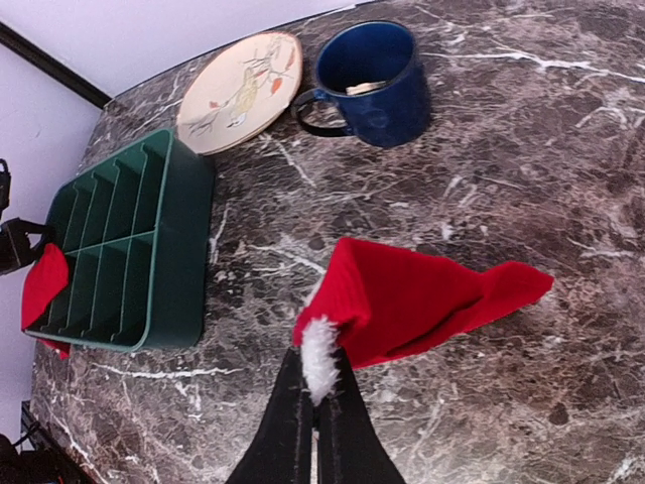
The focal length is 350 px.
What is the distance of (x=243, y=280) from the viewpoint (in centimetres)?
33.3

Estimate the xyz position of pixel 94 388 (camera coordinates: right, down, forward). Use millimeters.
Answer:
(-312, 208, 397)

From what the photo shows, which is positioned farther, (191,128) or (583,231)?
(191,128)

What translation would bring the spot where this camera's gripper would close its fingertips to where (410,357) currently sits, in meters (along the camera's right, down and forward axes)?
(0.073, 0.057, 0.164)

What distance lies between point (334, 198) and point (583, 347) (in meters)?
0.246

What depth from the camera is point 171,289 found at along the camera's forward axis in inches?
11.85

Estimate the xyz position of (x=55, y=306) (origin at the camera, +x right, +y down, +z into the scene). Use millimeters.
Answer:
(-345, 85, 372)

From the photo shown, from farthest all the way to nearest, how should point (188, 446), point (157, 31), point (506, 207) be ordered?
point (157, 31), point (188, 446), point (506, 207)

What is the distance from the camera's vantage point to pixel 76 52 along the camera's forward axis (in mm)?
537

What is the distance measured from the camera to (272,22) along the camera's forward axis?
466 mm

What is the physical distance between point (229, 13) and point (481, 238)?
490 mm

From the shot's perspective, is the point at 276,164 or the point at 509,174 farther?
the point at 276,164

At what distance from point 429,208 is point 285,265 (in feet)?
0.455

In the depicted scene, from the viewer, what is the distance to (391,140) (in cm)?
29.4

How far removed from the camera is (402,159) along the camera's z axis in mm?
297

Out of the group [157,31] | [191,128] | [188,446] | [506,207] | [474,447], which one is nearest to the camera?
[474,447]

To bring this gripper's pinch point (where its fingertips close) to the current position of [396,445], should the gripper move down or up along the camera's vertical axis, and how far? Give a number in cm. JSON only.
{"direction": "down", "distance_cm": 12.4}

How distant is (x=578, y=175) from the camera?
0.729ft

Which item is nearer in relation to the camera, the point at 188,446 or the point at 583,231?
the point at 583,231

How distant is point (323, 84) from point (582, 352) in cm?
28.5

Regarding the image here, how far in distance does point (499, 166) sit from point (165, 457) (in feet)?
1.460

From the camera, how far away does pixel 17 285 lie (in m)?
0.520

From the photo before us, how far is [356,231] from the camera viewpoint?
29.7 centimetres

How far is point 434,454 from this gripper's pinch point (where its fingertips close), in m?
0.204

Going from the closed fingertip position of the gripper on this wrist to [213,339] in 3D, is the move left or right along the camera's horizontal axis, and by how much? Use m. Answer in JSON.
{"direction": "left", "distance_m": 0.101}

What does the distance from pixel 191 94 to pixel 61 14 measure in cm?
36.4

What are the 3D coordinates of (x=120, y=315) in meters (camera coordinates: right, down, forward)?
(-0.227, 0.085, 0.361)
